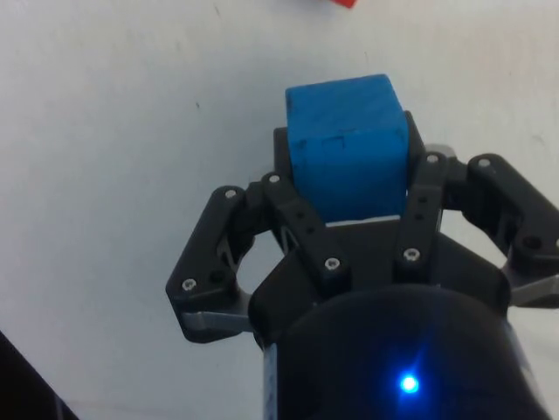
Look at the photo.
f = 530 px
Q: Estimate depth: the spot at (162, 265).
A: 496mm
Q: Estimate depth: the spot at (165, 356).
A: 581mm
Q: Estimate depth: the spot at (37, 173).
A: 435mm
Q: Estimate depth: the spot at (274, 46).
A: 364mm
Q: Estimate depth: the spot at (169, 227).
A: 466mm
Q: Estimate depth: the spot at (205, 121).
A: 401mm
